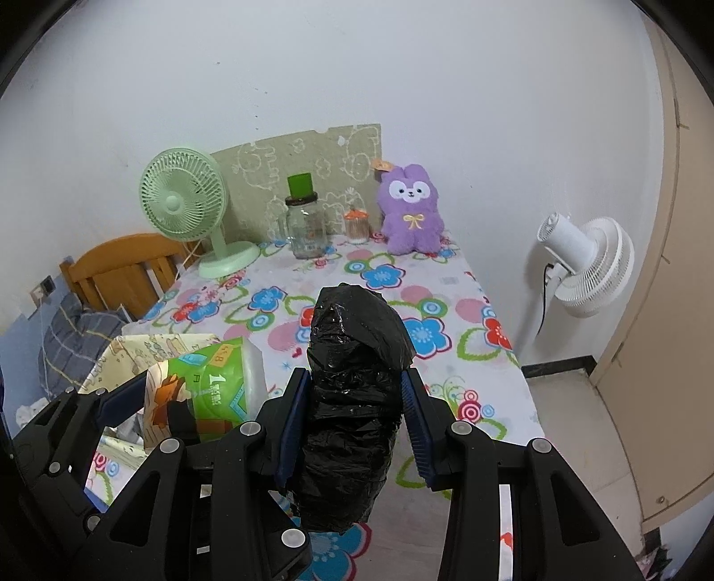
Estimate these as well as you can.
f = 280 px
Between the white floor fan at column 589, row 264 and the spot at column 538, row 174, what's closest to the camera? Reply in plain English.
Of the white floor fan at column 589, row 264 and the spot at column 538, row 174, the shallower in depth is the white floor fan at column 589, row 264.
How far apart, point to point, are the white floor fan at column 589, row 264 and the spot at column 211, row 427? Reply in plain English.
From the white floor fan at column 589, row 264 to the spot at column 211, row 427 it is 76.8cm.
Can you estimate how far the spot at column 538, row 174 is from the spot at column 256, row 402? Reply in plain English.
Measured point to point, the spot at column 256, row 402 and the spot at column 538, row 174 are 81.7cm apart.
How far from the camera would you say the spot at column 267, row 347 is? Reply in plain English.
The range from the camera to the spot at column 267, row 347 is 38.9cm.
